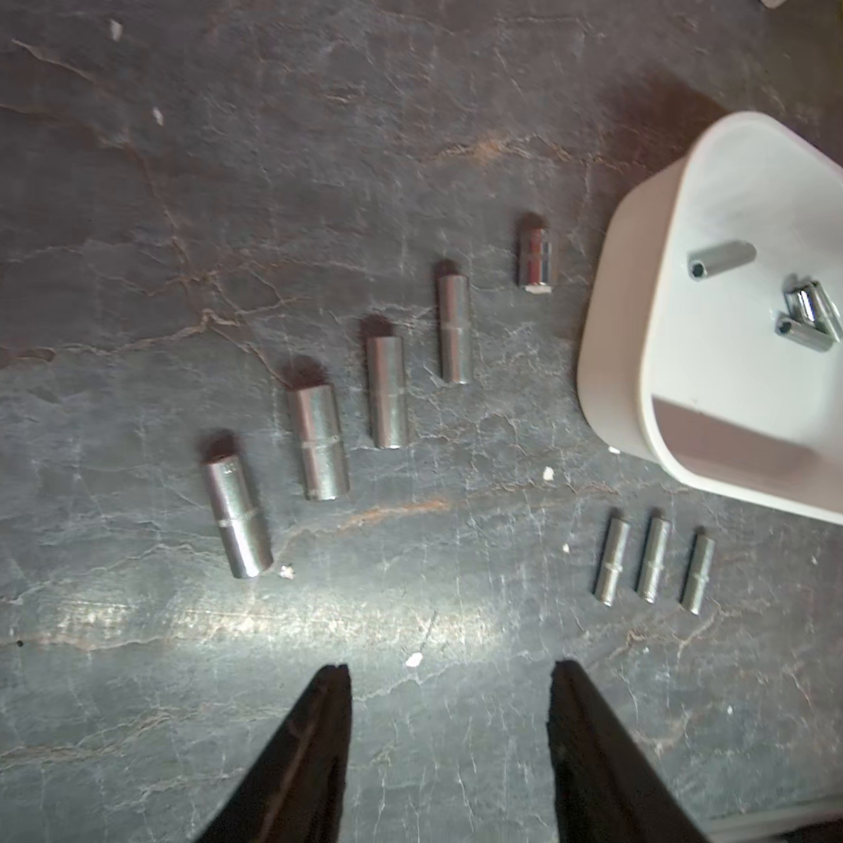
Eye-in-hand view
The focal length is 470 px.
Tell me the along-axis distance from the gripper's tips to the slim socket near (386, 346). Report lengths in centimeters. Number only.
14
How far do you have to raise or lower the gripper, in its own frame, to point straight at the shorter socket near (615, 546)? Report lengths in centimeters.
down 10
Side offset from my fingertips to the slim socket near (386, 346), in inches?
left 1
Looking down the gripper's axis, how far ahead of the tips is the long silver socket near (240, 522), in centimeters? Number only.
9
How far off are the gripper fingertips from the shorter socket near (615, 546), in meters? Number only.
0.21
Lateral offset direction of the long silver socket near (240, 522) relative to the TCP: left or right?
left
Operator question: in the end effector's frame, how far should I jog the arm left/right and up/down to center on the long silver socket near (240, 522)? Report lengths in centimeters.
left 8, down 3
